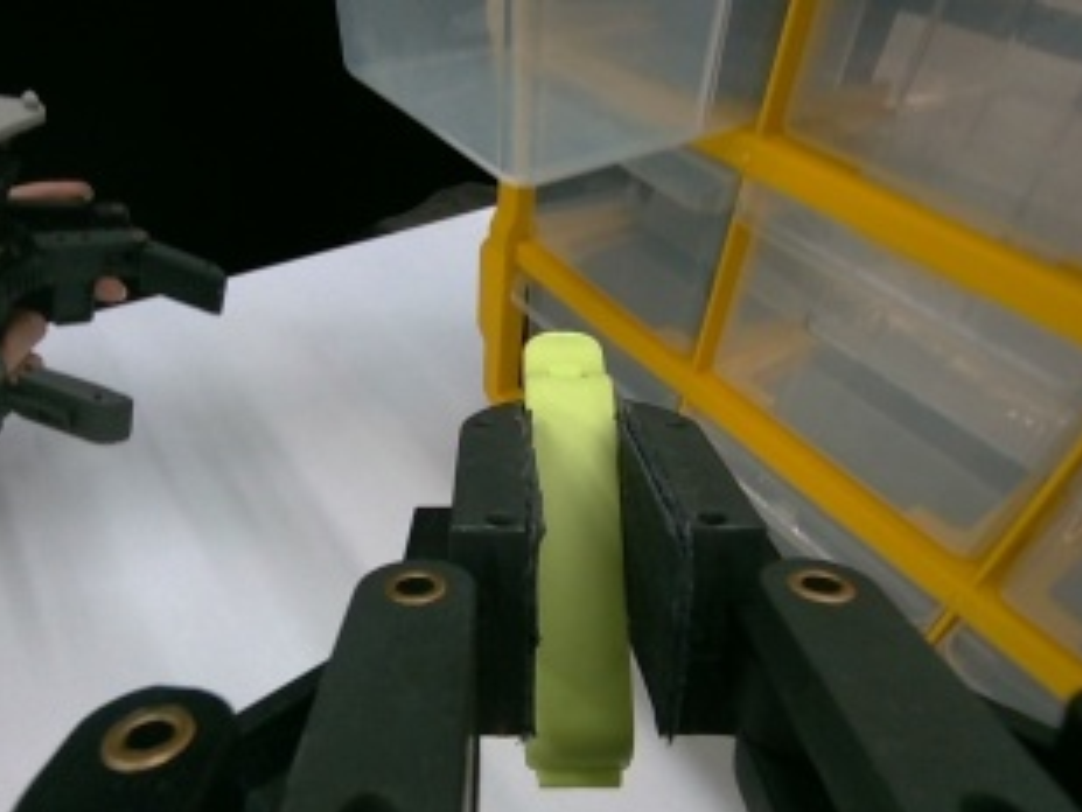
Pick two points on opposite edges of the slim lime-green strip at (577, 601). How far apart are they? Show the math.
True size ≈ 5.6 cm
Edges: (575, 333), (580, 785)
Size in pixels = √((580 − 575)² + (785 − 333)²) = 452 px
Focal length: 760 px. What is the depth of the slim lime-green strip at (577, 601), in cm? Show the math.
Depth = focal length × true size / size in pixels = 760 × 5.6 / 452 = 9.4 cm
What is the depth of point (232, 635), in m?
0.338
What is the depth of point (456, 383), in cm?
47.7
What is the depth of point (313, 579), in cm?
36.2
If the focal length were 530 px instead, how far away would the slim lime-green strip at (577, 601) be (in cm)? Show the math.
Depth = focal length × true size / size in pixels = 530 × 5.6 / 452 = 6.6 cm
